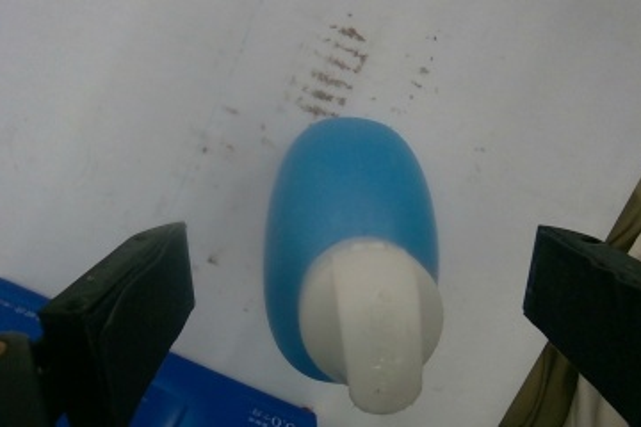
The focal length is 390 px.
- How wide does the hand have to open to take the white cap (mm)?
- 32 mm
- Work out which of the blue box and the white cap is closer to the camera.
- the white cap
